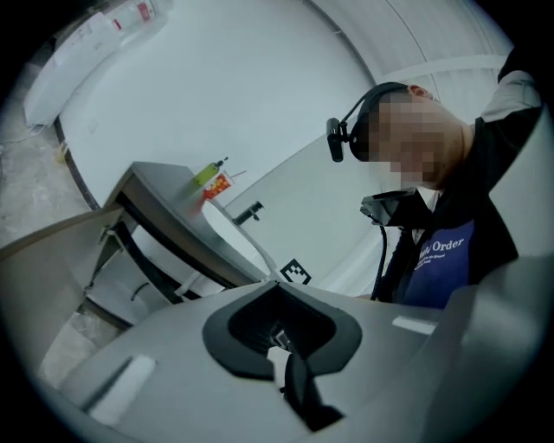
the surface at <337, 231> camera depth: 1.5 m
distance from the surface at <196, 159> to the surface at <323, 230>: 1.3 m
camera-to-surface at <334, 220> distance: 1.4 m
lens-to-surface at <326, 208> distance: 1.3 m
